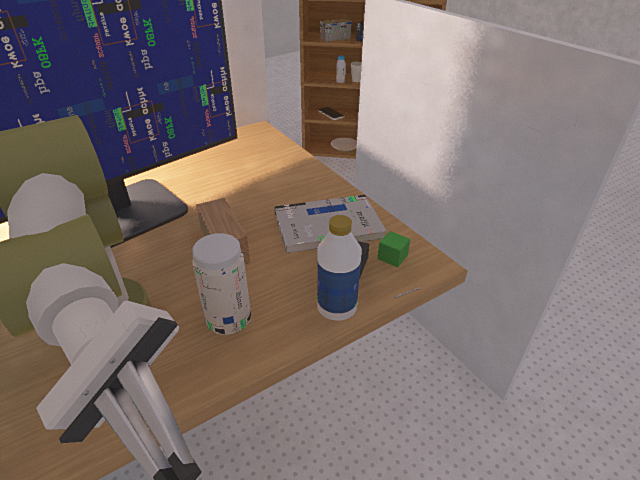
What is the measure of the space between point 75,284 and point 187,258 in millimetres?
372

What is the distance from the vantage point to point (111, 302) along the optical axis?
44.1 centimetres

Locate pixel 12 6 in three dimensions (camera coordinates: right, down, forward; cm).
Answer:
(-41.9, -31.9, 61.5)

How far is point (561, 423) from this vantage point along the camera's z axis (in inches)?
49.62

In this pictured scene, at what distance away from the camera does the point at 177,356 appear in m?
0.619

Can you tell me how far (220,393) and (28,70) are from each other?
54.3 centimetres

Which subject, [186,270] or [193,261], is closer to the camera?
[193,261]

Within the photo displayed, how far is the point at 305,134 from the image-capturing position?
8.005 ft

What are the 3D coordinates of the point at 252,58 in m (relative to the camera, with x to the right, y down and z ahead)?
(-0.168, -0.451, 1.120)

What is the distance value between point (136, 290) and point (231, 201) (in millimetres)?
308

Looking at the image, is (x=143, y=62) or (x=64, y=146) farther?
(x=143, y=62)

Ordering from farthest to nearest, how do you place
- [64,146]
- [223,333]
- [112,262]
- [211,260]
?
[223,333]
[112,262]
[211,260]
[64,146]

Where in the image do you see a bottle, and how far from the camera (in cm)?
(338,270), 60.9 cm

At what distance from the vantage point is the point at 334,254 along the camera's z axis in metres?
0.601

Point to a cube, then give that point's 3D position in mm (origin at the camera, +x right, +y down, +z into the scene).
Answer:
(393, 249), at (122, 16, 746)

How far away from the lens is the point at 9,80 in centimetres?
65.1

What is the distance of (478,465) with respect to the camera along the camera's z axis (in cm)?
116.8

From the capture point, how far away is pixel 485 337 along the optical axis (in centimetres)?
128.7

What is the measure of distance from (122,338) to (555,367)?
1.410 meters
